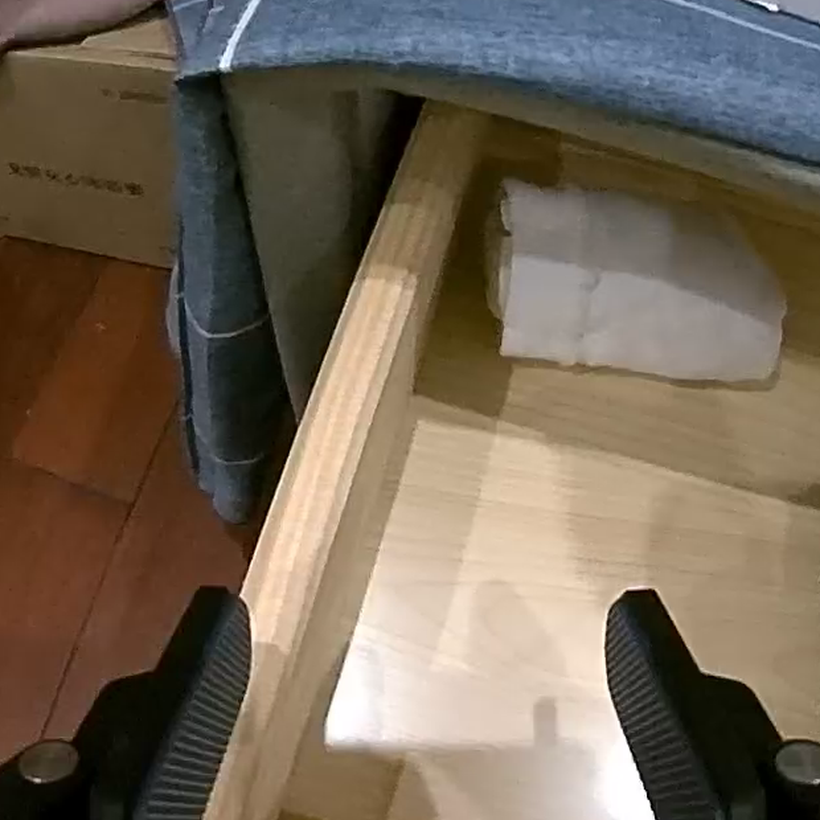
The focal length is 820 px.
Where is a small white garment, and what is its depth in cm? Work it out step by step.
Location: (595, 275)
Edge pixels: (624, 368), (645, 198)
Size in pixels = √((645 - 624)² + (368 - 198)²) = 171 px
Actual size ≈ 5.4 cm
Distance from the camera = focal length × actual size / size in pixels = 820 × 5.4 / 171 = 25.9 cm
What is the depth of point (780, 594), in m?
0.237
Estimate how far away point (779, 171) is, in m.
0.137
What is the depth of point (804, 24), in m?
0.150
